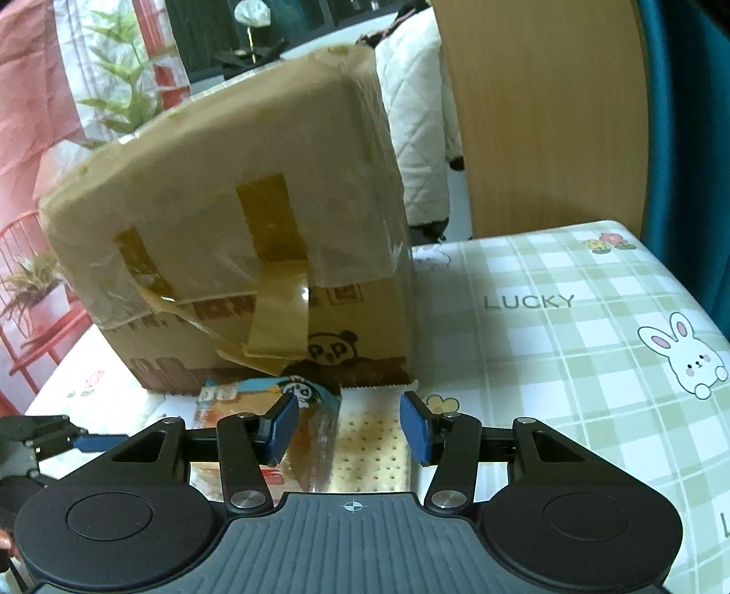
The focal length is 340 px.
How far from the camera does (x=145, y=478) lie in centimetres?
5.6

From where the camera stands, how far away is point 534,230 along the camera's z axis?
0.53 meters

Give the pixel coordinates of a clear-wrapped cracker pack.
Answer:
[369,438]

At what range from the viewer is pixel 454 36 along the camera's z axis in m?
0.40

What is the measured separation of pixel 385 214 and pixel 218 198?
9.2cm

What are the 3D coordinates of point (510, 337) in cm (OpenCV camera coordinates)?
(12.6, 1.4, 26.5)

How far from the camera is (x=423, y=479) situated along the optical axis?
0.629 ft

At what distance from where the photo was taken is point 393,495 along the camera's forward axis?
0.06m

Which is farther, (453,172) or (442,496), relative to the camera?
(453,172)

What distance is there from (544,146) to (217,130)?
0.50 m

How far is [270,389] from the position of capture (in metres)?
0.23

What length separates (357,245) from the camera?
0.603ft

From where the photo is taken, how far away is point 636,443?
16.0 cm

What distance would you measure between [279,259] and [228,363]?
0.343 ft

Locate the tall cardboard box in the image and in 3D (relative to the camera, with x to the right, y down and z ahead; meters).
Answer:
[227,228], at (-0.073, -0.051, 0.174)

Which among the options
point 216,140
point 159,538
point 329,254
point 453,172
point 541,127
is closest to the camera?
point 159,538

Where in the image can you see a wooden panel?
[547, 114]

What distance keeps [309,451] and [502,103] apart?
0.55m

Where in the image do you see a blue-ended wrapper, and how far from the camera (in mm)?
[256, 392], 225 mm

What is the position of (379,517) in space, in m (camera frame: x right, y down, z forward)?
(0.004, 0.035, 0.054)

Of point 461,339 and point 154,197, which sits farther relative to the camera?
point 461,339
